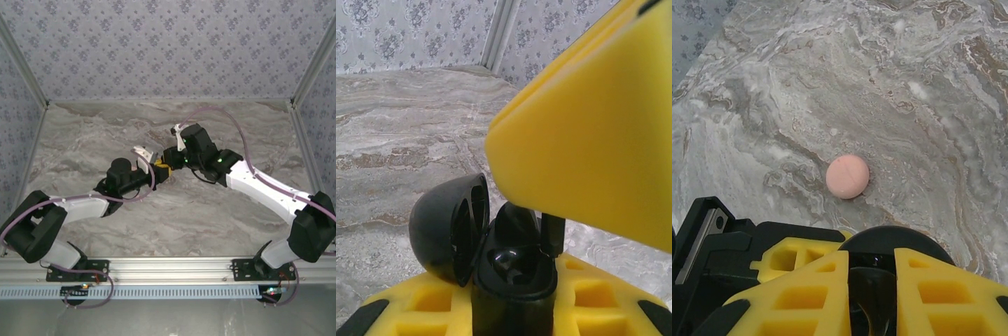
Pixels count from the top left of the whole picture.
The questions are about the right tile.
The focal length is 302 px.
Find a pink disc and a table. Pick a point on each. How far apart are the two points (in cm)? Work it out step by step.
Pink disc: at (848, 176), depth ≈ 32.4 cm
Table: at (968, 82), depth ≈ 33.9 cm
Gap in the image plane ≈ 17.1 cm
Depth gap = 33.9 - 32.4 = 1.5 cm
Straight-line distance = sqrt(gap in the image plane^2 + depth gap^2) = sqrt(17.1^2 + 1.5^2) = 17.2 cm
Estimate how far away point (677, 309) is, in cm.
10.7
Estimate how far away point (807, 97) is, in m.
0.418
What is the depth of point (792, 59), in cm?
45.9
